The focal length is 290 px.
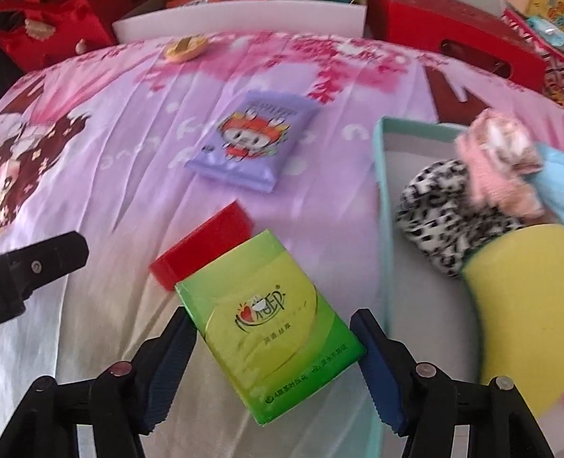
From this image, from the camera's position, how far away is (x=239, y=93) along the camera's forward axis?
24.5cm

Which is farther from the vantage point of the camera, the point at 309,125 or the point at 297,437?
the point at 309,125

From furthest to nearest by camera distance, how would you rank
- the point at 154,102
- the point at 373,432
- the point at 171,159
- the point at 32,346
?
the point at 154,102 > the point at 171,159 > the point at 32,346 > the point at 373,432

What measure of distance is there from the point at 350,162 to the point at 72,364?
0.227 m

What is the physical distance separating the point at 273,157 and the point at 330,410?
0.493ft

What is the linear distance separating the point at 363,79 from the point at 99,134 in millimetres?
263

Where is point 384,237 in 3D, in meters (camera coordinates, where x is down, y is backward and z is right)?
(0.004, -0.143, 0.053)

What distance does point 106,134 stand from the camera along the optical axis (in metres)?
0.224

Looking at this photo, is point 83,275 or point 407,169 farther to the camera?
point 407,169

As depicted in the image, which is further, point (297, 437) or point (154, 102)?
point (154, 102)

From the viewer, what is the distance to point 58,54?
370 millimetres

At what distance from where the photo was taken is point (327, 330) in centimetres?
9.8

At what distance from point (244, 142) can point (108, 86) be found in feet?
0.764

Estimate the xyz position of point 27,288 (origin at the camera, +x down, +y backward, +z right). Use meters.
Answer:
(0.022, -0.078, -0.098)

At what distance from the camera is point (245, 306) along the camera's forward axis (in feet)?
0.333

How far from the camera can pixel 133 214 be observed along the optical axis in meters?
0.179

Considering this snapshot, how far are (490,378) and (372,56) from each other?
329mm

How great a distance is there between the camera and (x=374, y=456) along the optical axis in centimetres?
8.7

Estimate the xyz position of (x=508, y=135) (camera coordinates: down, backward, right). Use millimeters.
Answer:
(-54, -123, 131)

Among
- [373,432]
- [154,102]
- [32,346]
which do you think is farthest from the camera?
[154,102]

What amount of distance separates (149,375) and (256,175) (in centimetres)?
13.4

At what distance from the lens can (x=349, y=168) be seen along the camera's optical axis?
0.195 meters

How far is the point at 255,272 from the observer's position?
10.8cm
